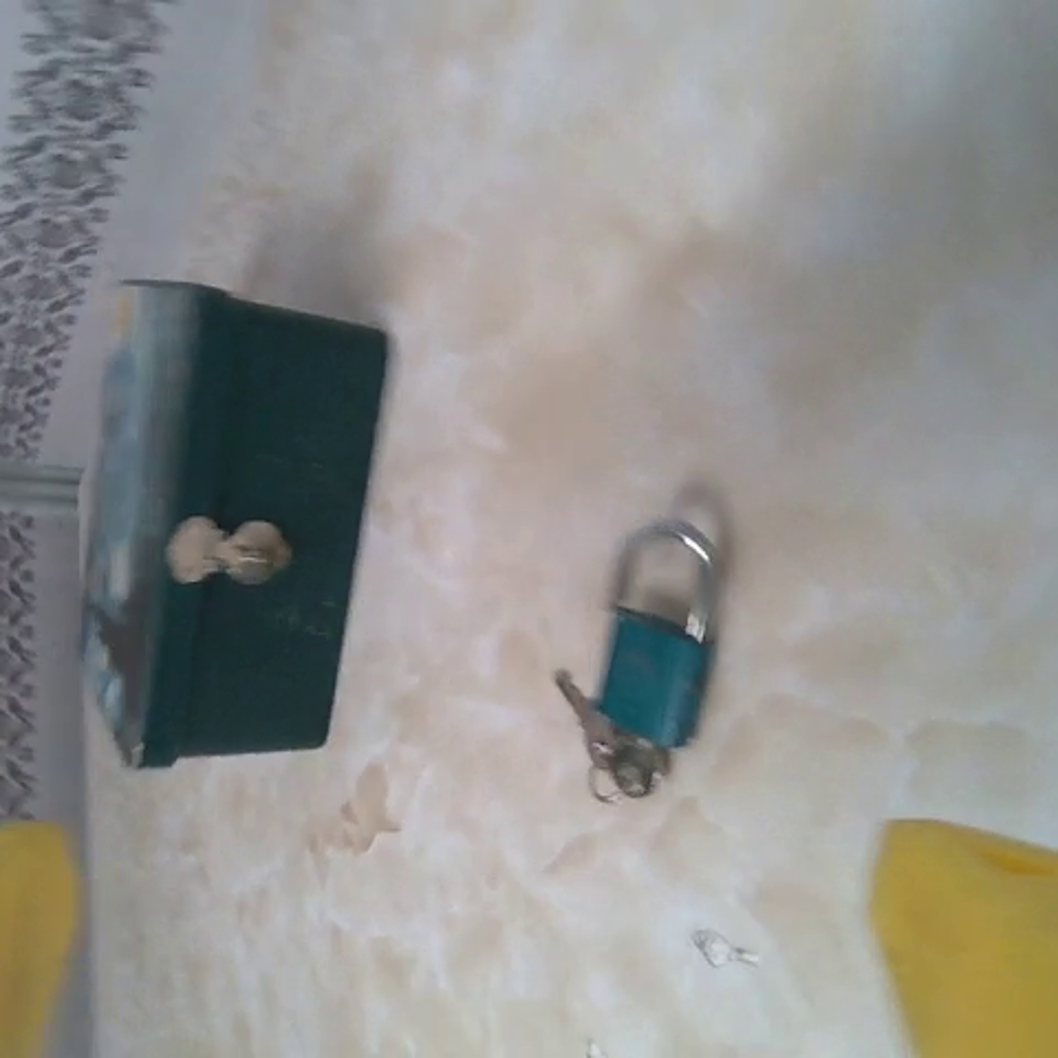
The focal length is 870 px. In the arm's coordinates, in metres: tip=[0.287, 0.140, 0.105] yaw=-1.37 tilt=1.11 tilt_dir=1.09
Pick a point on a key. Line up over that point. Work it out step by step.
Key: pixel (602, 750)
Going straight down, the gripper lands at: (958, 790)
Offset right in the picture: about -0.086 m
Offset up in the picture: about 0.000 m
Picture right, in the arm's axes = (cos(yaw), sin(yaw)) = (cos(-1.37), sin(-1.37)) = (0.199, -0.980)
Picture up, in the arm's axes = (-sin(yaw), cos(yaw)) = (0.980, 0.199)
Move = offset right * picture right + offset up * picture up = -0.086 * (0.199, -0.980) + 0.000 * (0.980, 0.199) = (-0.017, 0.084) m
New position = tip + move = (0.287, 0.140) + (-0.017, 0.084) = (0.270, 0.224) m
Distance to move = sqrt((-0.017)^2 + 0.084^2) = 0.086 m
Lined up before the move (within 0.02 m)? 0.086 >= 0.02, so no
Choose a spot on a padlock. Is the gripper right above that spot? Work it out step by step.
Padlock: pixel (664, 662)
Going straight down, the gripper lands at: (958, 790)
Offset right in the picture: about -0.056 m
Offset up in the picture: about 0.022 m
Picture right, in the arm's axes = (cos(yaw), sin(yaw)) = (cos(-1.37), sin(-1.37)) = (0.199, -0.980)
Picture up, in the arm's axes = (-sin(yaw), cos(yaw)) = (0.980, 0.199)
Move = offset right * picture right + offset up * picture up = -0.056 * (0.199, -0.980) + 0.022 * (0.980, 0.199) = (0.010, 0.059) m
New position = tip + move = (0.287, 0.140) + (0.010, 0.059) = (0.297, 0.199) m
Distance to move = sqrt(0.010^2 + 0.059^2) = 0.060 m
Lined up (within 0.02 m)? 0.060 >= 0.02, so no
